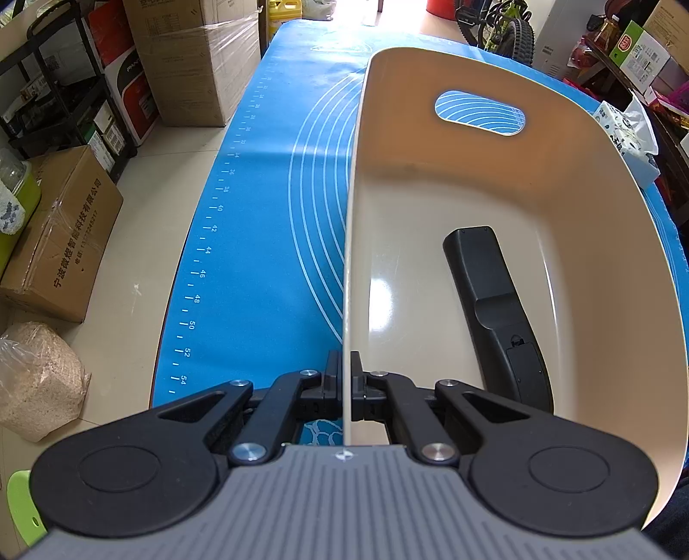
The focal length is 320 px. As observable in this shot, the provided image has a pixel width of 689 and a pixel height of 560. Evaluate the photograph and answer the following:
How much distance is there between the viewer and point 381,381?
0.10 meters

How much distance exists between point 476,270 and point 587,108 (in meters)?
0.51

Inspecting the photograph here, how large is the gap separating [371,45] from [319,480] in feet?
1.67

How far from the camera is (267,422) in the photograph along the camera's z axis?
67 millimetres

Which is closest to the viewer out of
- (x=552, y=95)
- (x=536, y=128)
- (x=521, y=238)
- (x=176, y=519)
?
(x=176, y=519)

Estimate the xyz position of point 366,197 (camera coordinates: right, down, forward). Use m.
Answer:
(0.016, -0.068, 0.255)

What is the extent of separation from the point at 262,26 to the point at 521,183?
1.19m

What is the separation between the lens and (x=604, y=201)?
186 millimetres

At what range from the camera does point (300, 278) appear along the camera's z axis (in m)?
0.23

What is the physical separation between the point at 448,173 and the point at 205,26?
75.8 cm

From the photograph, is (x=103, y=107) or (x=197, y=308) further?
(x=103, y=107)

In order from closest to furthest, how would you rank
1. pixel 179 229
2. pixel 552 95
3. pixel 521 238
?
pixel 552 95, pixel 521 238, pixel 179 229

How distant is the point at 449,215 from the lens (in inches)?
10.26

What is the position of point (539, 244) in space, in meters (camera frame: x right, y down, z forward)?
(0.178, -0.034, 0.257)

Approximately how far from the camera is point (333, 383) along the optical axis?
0.10 metres

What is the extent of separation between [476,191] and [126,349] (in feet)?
2.48

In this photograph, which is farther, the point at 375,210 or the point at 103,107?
the point at 103,107

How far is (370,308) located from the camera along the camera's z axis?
0.728 ft

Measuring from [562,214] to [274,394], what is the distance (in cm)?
28.0

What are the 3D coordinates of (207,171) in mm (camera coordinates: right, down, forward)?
(-399, -317, 826)

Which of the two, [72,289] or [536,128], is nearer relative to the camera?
[536,128]

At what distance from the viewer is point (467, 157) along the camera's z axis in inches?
10.18

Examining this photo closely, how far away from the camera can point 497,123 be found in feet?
1.09
